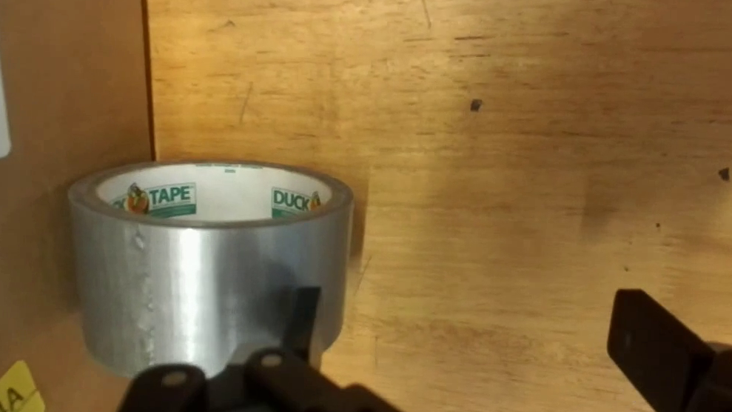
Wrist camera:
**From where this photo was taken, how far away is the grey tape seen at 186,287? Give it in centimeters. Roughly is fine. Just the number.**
15

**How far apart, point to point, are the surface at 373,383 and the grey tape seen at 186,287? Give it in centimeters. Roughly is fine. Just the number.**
12

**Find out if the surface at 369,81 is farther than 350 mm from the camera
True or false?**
False

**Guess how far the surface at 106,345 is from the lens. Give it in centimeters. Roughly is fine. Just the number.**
16

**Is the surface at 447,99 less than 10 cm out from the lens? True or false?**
False

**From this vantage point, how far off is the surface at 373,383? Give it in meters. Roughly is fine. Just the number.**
0.25

